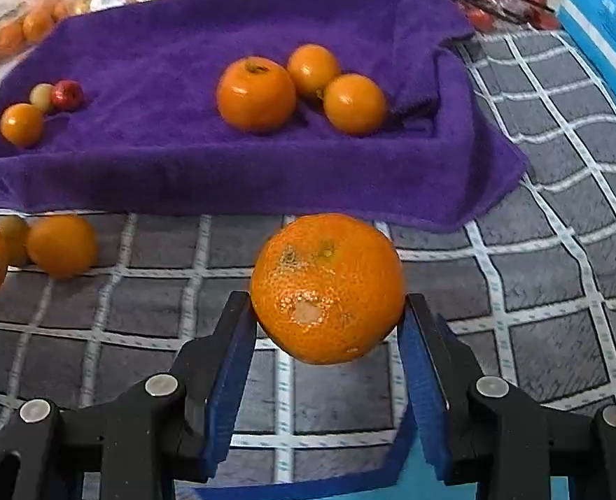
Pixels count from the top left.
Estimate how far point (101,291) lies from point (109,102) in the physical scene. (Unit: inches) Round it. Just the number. 6
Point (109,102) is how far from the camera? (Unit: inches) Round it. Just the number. 11
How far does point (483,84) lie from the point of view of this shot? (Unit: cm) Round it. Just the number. 25
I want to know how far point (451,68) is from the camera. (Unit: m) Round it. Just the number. 0.21
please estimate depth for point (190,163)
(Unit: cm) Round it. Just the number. 19
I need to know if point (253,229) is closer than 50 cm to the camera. yep
